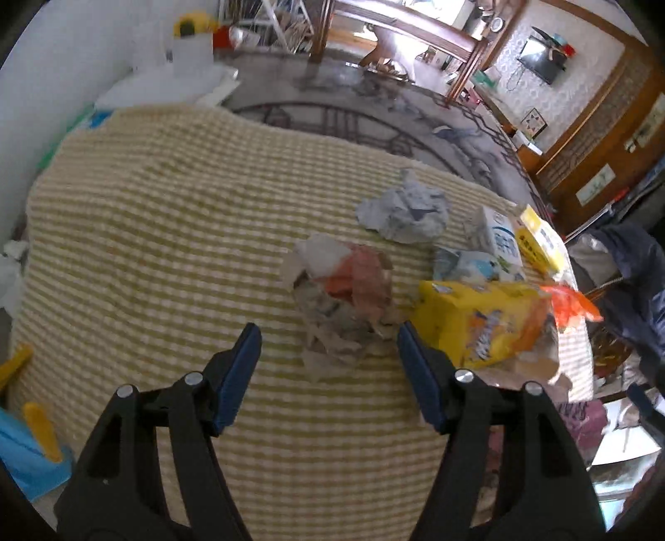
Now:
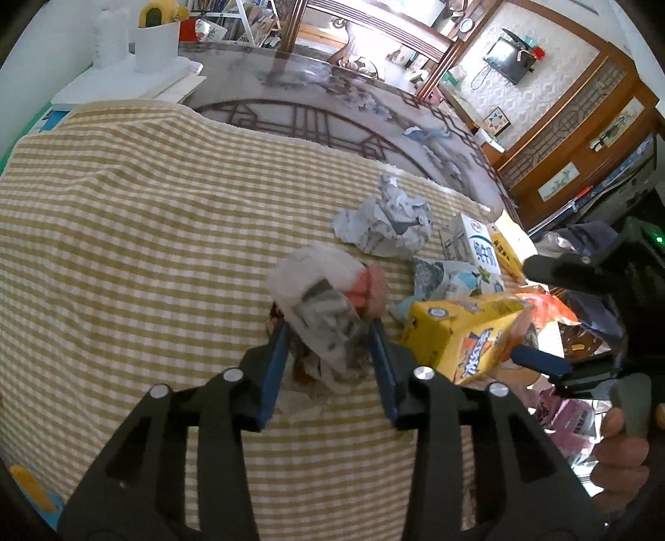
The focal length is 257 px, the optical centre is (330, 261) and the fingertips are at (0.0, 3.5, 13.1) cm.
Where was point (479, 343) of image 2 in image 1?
[488, 326]
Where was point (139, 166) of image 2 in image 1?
[181, 159]
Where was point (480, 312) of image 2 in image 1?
[487, 293]
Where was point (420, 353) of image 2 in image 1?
[426, 329]
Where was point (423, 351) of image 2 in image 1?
[428, 327]
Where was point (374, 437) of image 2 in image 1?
[383, 414]
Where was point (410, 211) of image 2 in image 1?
[428, 200]
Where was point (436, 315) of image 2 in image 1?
[441, 292]
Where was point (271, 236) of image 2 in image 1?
[299, 221]
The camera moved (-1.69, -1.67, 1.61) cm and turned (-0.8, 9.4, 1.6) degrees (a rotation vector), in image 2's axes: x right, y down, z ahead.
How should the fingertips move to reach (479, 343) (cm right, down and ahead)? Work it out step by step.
In image 1: (488, 326)
Lens distortion: large, but it has little effect on this depth
With the camera's turn undone = (488, 326) rotated by (0.8, -9.4, -1.6) degrees = (436, 314)
Disparity in x = 436 - 479 = -43 px
Pixels from centre = 436 - 330 = 106 px
Depth = (focal length * move right - pixels from centre * move ahead) / disparity = (257 * (-1.69) - 106 * 1.61) / (-43) = (-434.33 - 170.66) / (-43) = -604.99 / (-43) = 14.1 cm
Right of the camera: about 9.8 cm
Down from the camera: about 5.4 cm
Offset = (right, down, depth) - fingertips = (9.8, 5.4, 14.1) - (0.0, 3.5, 13.1) = (9.8, 1.9, 1.0) cm
Between the fingers? no
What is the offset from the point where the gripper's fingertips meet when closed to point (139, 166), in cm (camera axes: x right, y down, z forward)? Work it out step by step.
In image 1: (181, 159)
Lens distortion: too large to triangulate
Depth: about 15.2 cm
Right of the camera: about -15.4 cm
Down from the camera: about -7.5 cm
Offset = (right, down, depth) - fingertips = (-15.4, -7.5, 15.2) - (0.0, 3.5, 13.1) = (-15.4, -11.0, 2.1) cm
Between the fingers? no
